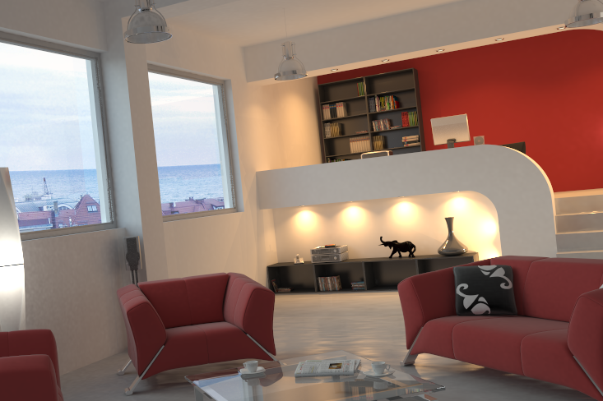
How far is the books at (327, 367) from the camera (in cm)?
436.3
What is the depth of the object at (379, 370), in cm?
414.1
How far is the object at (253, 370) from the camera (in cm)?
448.7
